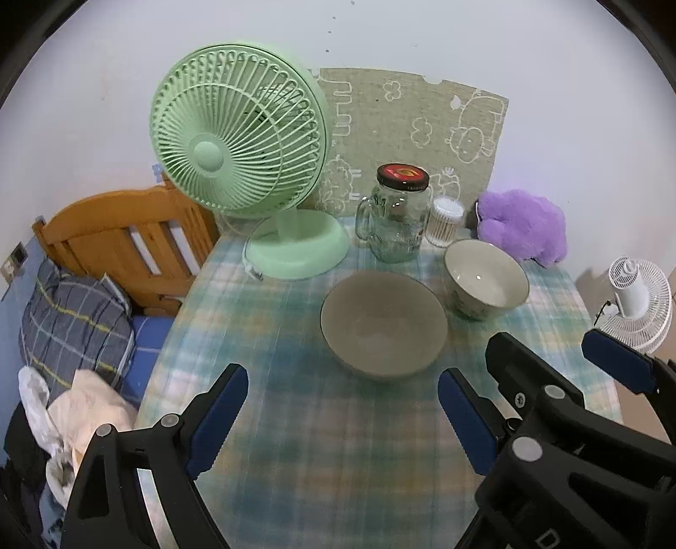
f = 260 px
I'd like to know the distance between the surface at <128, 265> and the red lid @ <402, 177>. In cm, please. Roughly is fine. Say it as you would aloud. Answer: Eighty-one centimetres.
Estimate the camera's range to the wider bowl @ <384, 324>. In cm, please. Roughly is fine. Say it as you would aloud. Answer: Thirty centimetres.
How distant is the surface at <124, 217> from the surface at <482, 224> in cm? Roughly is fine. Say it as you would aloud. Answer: Eighty-one centimetres.
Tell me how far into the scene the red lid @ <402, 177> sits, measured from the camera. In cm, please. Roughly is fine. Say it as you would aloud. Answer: Thirty-two centimetres.
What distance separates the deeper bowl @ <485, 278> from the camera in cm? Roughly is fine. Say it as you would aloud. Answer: Thirty-four centimetres.
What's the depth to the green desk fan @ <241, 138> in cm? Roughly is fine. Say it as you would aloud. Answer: Twenty centimetres.
